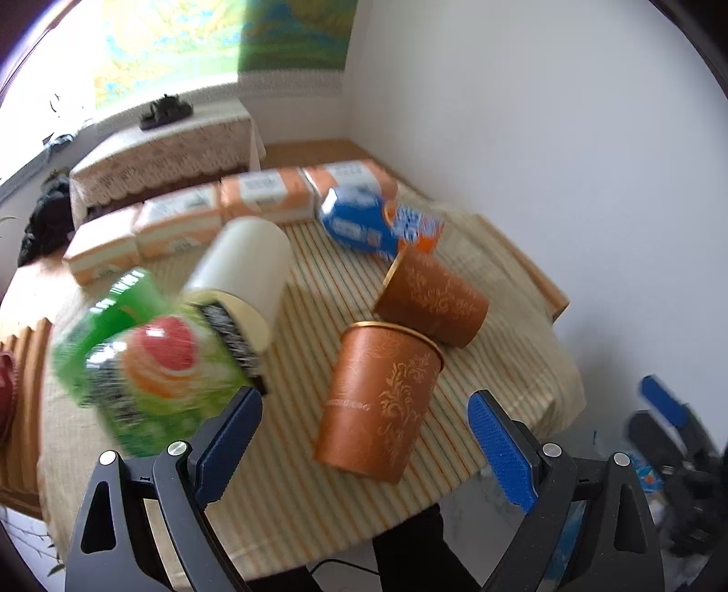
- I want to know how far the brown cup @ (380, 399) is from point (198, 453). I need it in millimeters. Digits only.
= 97
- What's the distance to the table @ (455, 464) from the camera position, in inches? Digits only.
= 6.9
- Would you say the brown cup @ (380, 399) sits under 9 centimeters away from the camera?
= no
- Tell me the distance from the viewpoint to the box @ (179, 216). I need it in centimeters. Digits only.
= 25.2
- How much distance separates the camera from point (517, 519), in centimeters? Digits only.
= 63.6
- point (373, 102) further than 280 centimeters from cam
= no
